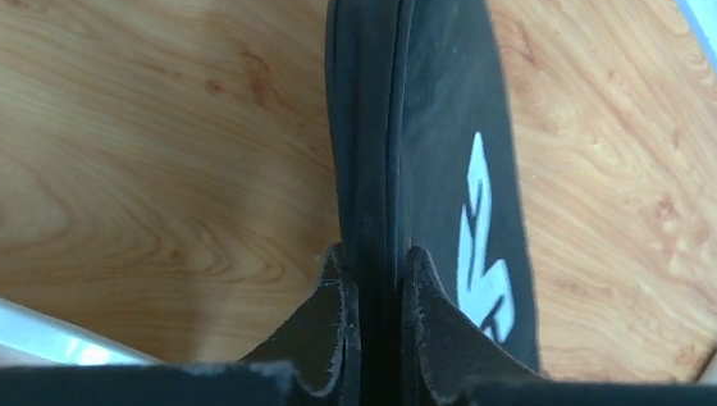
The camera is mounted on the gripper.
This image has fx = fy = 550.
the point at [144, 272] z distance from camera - 23.8 cm
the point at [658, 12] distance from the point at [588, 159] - 14.4 cm
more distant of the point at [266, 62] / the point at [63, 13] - The point at [266, 62]
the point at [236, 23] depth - 23.6 cm
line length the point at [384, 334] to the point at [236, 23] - 18.5 cm
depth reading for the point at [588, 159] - 42.8 cm
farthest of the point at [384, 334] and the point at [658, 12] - The point at [658, 12]
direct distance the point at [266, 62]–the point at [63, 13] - 8.1 cm
